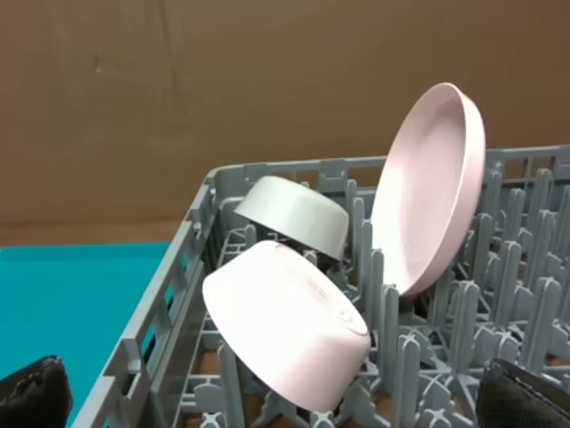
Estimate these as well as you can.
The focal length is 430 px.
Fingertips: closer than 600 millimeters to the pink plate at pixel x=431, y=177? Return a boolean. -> True
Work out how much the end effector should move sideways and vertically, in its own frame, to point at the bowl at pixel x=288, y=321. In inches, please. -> Right 0.4 inches, down 3.0 inches
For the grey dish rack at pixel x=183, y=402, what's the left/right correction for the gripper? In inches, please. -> Left 2.5 inches
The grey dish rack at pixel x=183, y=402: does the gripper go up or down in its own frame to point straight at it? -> Down
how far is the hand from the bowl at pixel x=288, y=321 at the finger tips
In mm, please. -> About 141 millimeters
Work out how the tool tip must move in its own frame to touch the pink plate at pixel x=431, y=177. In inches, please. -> Right 5.5 inches, down 1.9 inches, forward 11.4 inches
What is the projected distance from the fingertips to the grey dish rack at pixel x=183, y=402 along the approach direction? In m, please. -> About 0.152 meters
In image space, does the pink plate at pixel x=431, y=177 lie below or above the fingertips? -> Above
